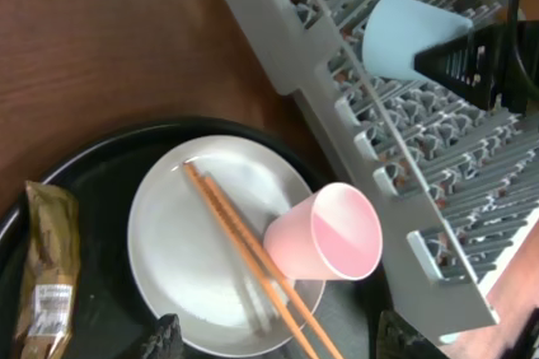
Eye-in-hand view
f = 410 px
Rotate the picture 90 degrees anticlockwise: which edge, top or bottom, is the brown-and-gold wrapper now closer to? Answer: Bottom.
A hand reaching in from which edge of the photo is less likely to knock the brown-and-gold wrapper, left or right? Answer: Right.
